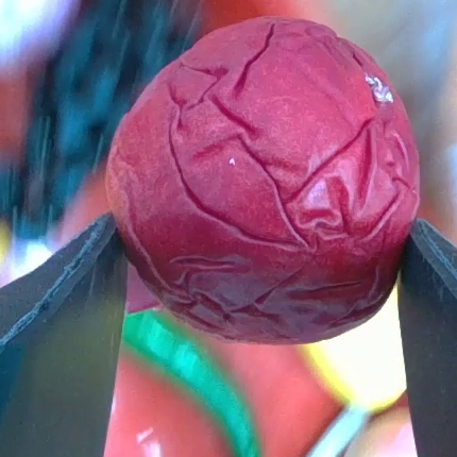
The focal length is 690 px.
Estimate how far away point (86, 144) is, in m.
0.338
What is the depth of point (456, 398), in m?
0.097
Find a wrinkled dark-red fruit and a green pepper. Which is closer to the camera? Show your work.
Wrinkled dark-red fruit: pixel (261, 158), depth: about 11.5 cm
Green pepper: pixel (157, 339), depth: about 37.1 cm
Comparison: 11.5 < 37.1
Closer to the camera: wrinkled dark-red fruit
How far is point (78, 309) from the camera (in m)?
0.101
